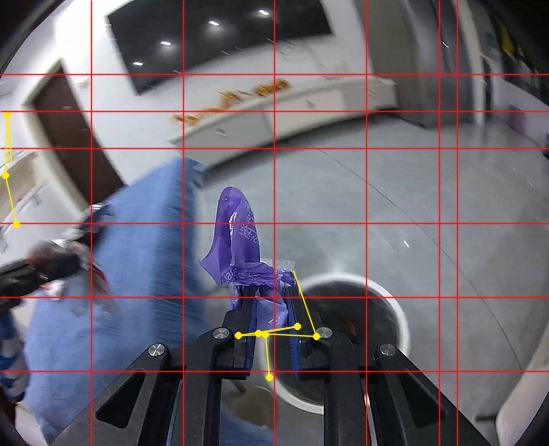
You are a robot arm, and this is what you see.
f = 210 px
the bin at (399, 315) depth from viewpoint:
286 mm
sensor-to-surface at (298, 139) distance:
1483 mm
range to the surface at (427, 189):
801 mm
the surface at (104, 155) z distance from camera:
1628 mm
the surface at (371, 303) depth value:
351 mm
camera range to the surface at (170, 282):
210 mm
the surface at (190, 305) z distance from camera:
220 mm
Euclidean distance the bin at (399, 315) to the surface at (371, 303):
70 mm
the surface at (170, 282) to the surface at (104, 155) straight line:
2413 mm
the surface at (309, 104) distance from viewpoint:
1219 mm
